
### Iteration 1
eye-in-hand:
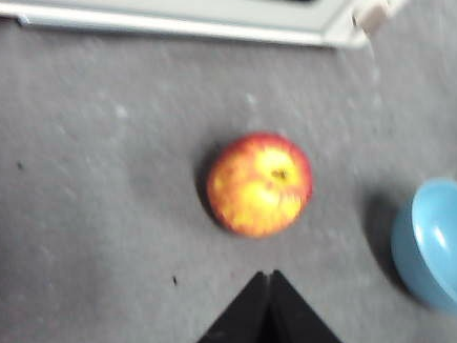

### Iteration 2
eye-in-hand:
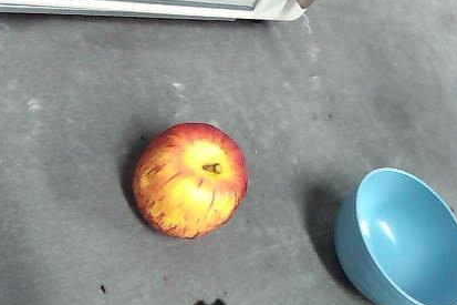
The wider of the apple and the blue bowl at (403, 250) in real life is the blue bowl.
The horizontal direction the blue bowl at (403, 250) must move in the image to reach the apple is left.
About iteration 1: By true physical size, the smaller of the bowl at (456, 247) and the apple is the apple.
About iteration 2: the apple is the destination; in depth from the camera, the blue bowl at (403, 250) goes closer
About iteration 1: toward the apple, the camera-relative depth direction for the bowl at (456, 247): closer
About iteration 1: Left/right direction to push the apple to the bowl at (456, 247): right.
